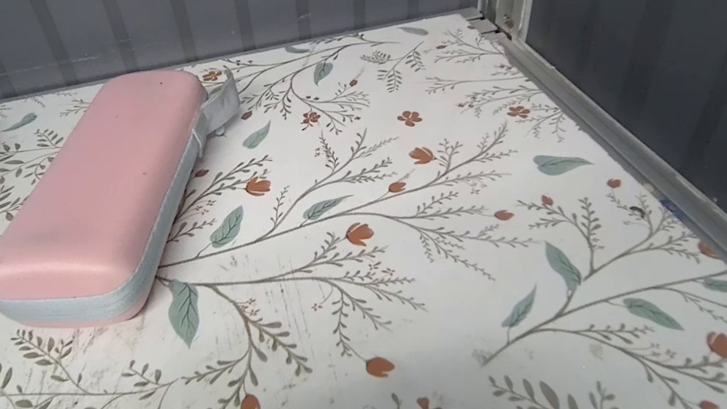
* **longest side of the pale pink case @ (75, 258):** 17.1 centimetres
